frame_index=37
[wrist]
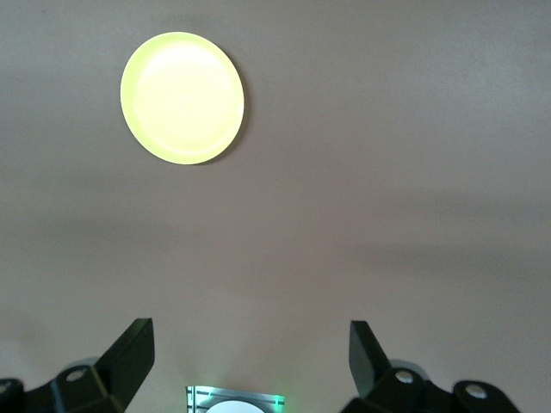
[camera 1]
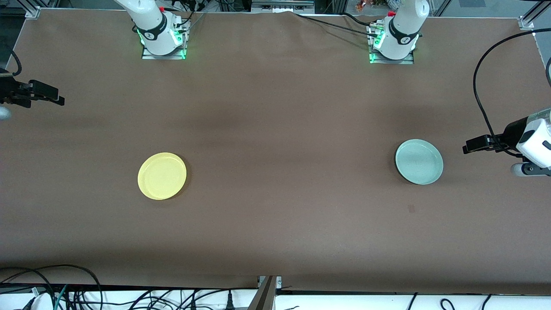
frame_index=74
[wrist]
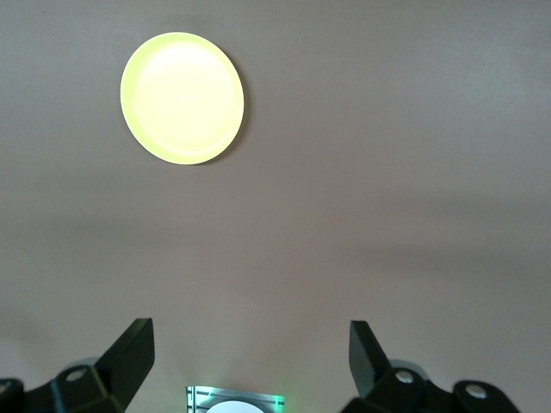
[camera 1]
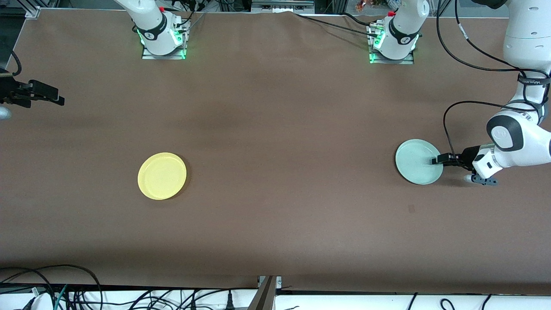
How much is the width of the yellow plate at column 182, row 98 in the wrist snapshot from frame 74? approximately 18.5 centimetres
